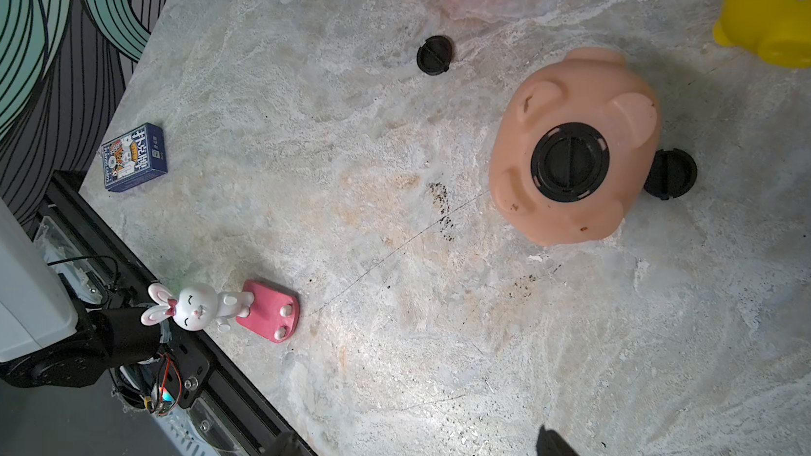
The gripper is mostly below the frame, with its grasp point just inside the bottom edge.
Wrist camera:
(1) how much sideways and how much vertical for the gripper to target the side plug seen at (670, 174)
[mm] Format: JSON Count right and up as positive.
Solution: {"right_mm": 203, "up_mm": 30}
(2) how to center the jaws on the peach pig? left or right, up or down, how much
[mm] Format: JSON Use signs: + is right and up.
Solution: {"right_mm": 106, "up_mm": 18}
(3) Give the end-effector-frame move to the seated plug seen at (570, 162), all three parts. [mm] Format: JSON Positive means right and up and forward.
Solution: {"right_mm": 95, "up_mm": 49, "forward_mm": 142}
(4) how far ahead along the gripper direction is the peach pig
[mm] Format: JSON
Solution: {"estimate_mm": 128}
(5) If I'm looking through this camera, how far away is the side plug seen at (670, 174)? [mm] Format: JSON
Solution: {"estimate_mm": 259}
